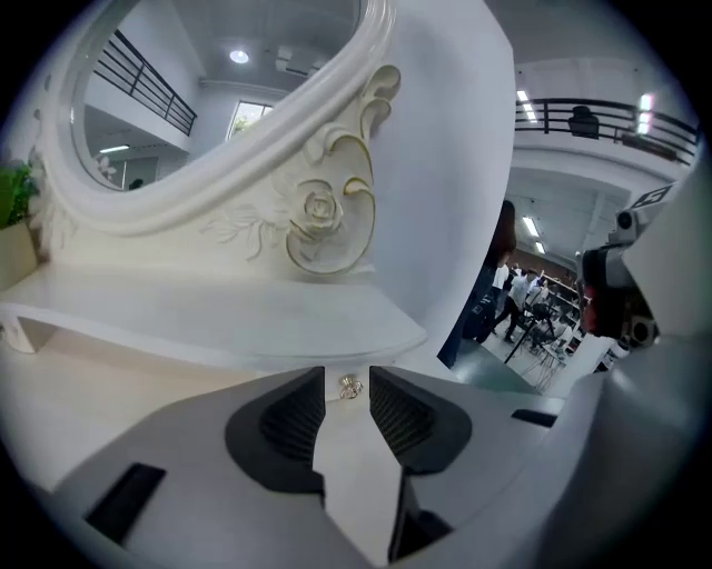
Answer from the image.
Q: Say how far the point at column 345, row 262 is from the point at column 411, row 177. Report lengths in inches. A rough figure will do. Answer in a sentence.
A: The distance of the point at column 345, row 262 from the point at column 411, row 177 is about 8 inches.
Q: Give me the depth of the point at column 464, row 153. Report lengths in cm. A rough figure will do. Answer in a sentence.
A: The distance between the lens and the point at column 464, row 153 is 28 centimetres.
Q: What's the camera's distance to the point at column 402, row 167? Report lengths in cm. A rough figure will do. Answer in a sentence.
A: From where the picture was taken, the point at column 402, row 167 is about 24 centimetres away.
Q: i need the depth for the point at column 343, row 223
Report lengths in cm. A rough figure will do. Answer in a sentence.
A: Along the camera's viewing axis, the point at column 343, row 223 is 21 centimetres out.
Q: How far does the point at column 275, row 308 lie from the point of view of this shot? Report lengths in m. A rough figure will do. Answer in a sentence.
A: The range from the camera to the point at column 275, row 308 is 0.16 metres.
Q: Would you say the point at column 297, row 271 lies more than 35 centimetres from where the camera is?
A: no
